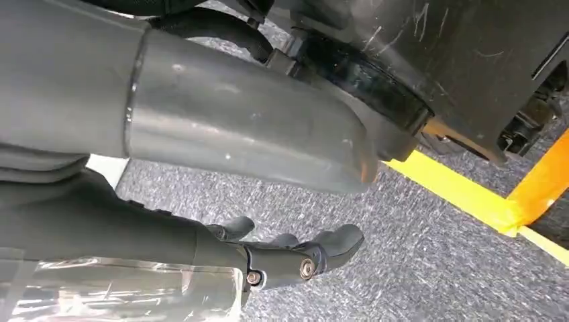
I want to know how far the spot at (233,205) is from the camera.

Approx. 90.1 cm

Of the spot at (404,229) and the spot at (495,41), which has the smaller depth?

The spot at (495,41)

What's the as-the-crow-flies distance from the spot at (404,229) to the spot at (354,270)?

Approx. 16.3 cm

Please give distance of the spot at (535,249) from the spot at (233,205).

Approx. 73.4 cm

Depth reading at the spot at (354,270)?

Approx. 72.6 cm

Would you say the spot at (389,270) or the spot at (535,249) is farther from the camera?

The spot at (389,270)

